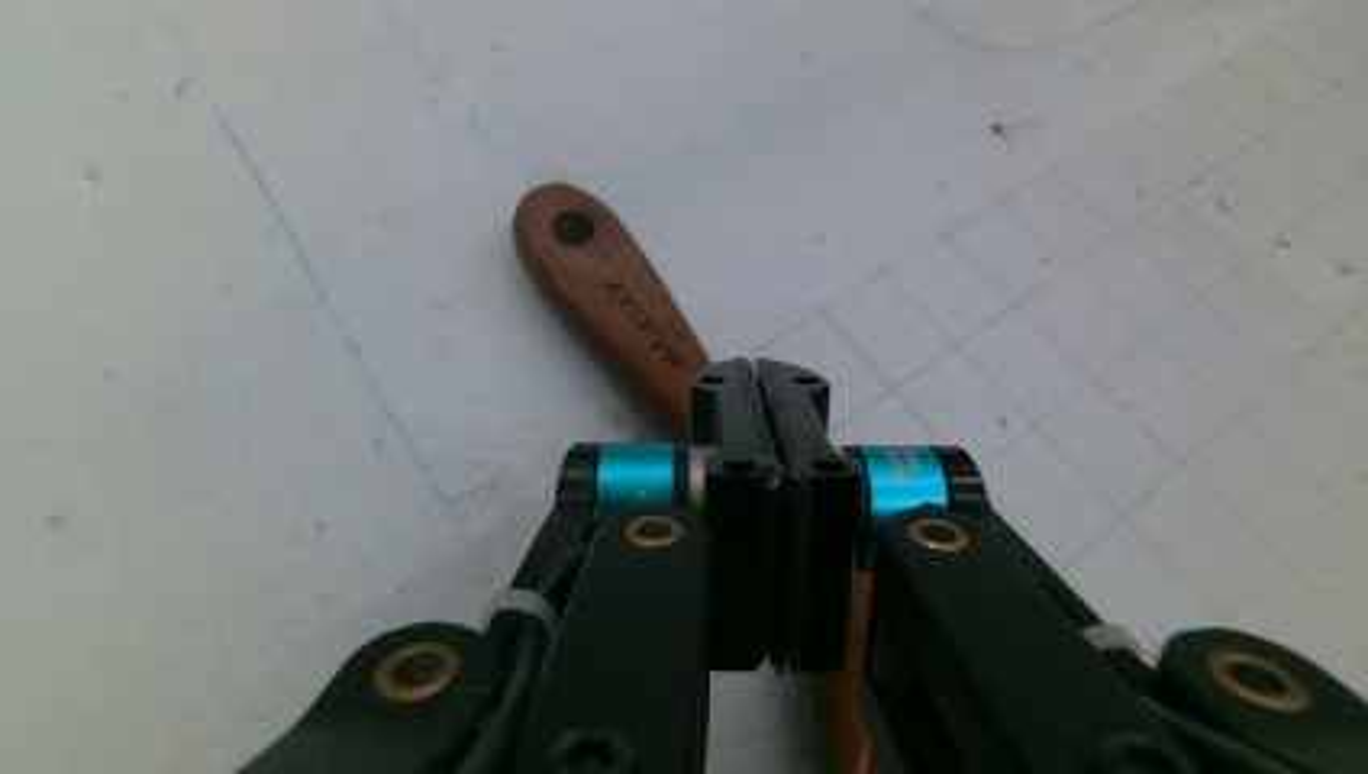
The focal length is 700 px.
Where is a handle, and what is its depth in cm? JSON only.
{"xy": [592, 269], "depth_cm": 14.5}
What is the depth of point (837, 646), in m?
0.077
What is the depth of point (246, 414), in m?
0.142
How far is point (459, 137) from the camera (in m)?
0.180
